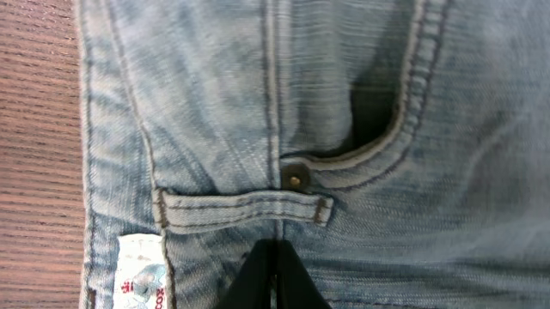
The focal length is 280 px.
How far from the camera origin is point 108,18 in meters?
0.078

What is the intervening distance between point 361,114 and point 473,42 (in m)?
0.044

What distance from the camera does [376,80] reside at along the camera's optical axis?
0.093 meters

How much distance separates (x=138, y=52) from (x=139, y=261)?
7.0 centimetres

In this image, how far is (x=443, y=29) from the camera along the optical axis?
9.0 cm

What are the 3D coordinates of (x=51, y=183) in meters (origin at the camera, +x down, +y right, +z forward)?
(0.009, -0.069, 0.085)

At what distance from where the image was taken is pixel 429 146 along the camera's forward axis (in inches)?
3.92

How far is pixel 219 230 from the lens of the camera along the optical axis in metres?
0.099

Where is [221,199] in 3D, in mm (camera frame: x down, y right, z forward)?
(15, -19, 96)

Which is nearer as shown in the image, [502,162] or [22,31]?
[22,31]

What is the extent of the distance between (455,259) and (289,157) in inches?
3.44

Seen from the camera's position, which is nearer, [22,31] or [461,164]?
[22,31]

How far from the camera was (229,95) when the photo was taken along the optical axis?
0.089 meters

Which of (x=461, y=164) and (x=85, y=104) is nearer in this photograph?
(x=85, y=104)

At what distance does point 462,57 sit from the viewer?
3.67 inches

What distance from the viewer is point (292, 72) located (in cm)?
8.8

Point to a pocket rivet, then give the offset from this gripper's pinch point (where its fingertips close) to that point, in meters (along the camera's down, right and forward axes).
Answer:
[296, 179], offset (-0.025, 0.008, 0.001)

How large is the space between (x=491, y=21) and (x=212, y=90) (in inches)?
3.68
